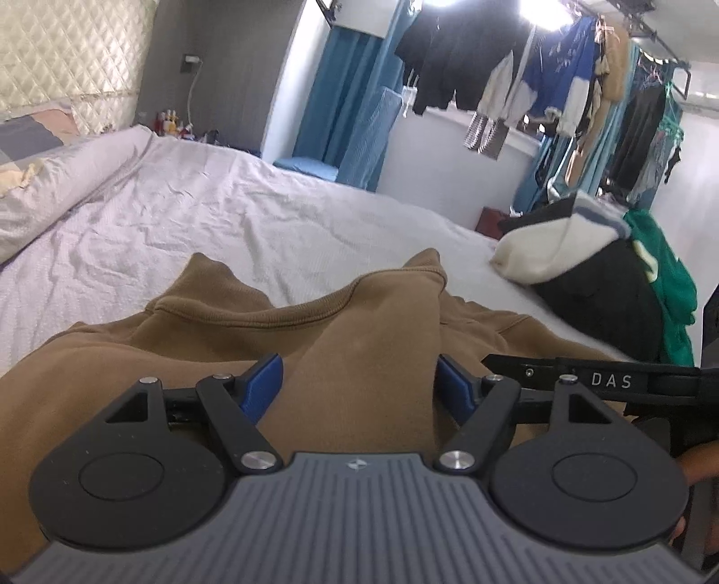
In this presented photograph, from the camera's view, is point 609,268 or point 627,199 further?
point 627,199

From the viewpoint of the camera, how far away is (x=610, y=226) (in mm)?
556

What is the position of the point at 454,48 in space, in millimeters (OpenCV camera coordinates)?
(414, -1035, 1167)

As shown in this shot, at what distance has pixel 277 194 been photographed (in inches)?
27.10

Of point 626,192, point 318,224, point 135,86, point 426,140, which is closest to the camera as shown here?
point 318,224

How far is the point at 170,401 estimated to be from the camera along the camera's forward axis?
85 mm

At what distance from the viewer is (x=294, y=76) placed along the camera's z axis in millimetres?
1485

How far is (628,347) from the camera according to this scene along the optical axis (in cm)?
51.8

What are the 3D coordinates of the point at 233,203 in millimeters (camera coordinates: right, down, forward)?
(-242, -159, 606)

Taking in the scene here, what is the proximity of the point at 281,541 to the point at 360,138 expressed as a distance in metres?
1.708

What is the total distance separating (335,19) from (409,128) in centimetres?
94.8

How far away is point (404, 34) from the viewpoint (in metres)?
1.598

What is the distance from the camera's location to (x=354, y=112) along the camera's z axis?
2.106 metres

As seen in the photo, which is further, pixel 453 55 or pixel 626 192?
pixel 626 192

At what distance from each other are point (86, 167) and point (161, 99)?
967 mm

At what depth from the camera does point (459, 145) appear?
221.8cm

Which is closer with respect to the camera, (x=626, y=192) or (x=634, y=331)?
(x=634, y=331)

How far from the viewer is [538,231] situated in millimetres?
631

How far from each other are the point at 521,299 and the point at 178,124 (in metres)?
1.438

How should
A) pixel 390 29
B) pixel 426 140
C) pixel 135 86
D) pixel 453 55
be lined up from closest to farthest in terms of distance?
pixel 135 86
pixel 453 55
pixel 390 29
pixel 426 140

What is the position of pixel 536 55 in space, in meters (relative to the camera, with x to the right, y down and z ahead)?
(0.966, -1.255, 1.334)

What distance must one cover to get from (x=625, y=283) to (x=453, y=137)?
198.8cm

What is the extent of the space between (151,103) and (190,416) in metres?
1.444
